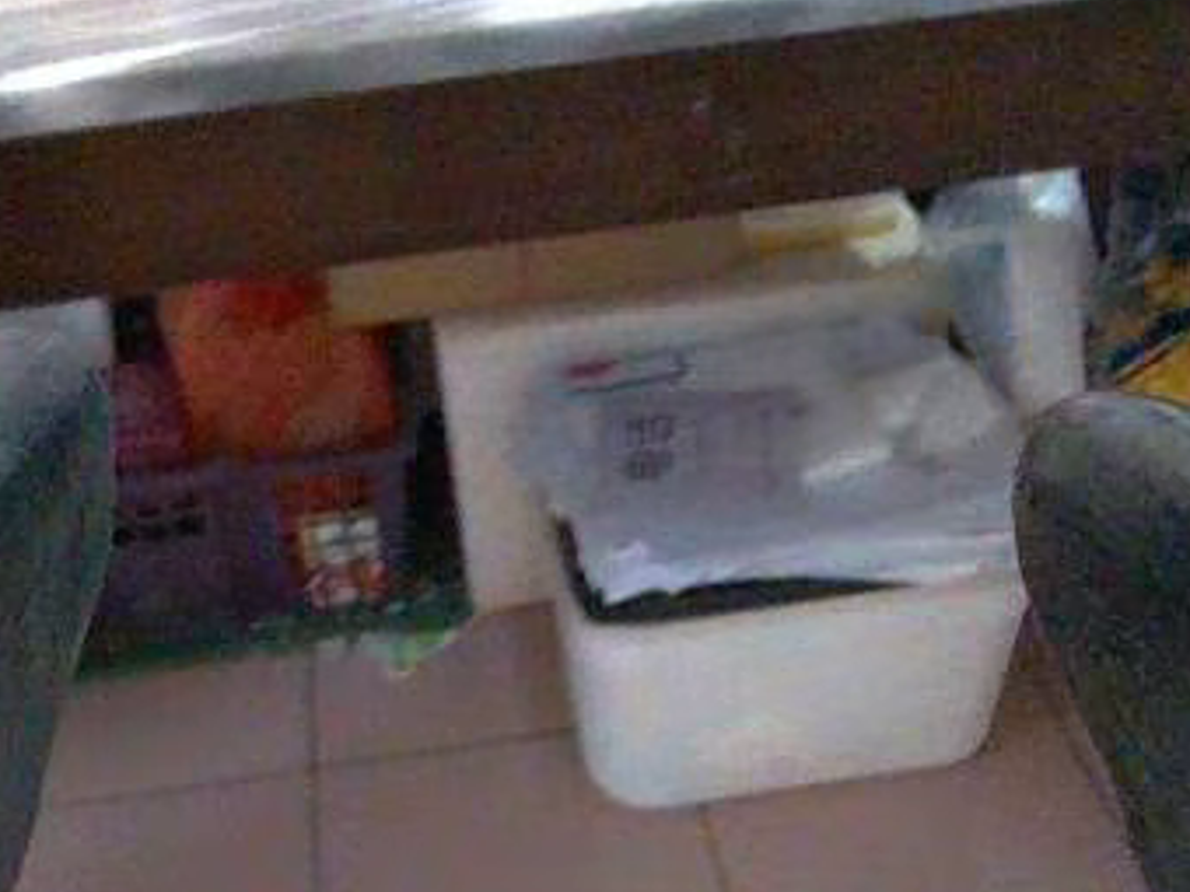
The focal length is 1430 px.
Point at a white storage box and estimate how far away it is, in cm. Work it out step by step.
Location: (866, 683)
Endpoints: (572, 677), (995, 700)
Size in pixels = √((995 - 572)² + (700 - 677)²) = 424 px
Real size ≈ 29.4 cm
Distance from the camera = focal length · real size / size in pixels = 1430 · 29.4 / 424 = 99.2 cm
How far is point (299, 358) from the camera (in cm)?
105.2
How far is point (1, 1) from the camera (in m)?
0.459
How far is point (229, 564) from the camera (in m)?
1.124
